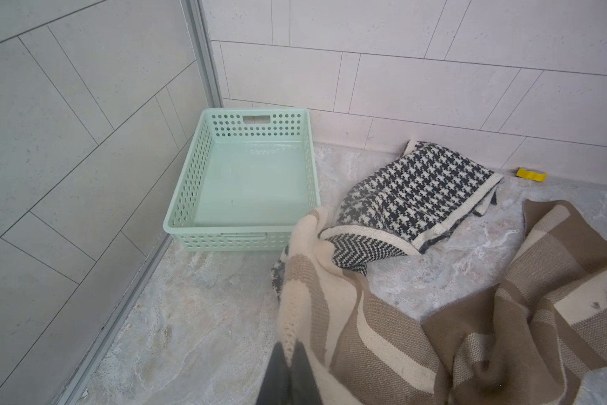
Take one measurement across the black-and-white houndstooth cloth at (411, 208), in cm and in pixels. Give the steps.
Actual size ≈ 17.2 cm
Edge pixels: (384, 166), (433, 243)
Size in pixels = √((433 - 384)² + (243 - 166)²) = 91 px
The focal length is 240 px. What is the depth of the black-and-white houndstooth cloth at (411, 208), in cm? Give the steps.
Depth = focal length · actual size / size in pixels = 240 · 17.2 / 91 = 45.4 cm
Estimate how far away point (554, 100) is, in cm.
44.9
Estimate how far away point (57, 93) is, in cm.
28.7
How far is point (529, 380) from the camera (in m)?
0.254
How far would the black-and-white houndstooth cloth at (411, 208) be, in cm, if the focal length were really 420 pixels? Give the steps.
Depth = focal length · actual size / size in pixels = 420 · 17.2 / 91 = 79.4 cm
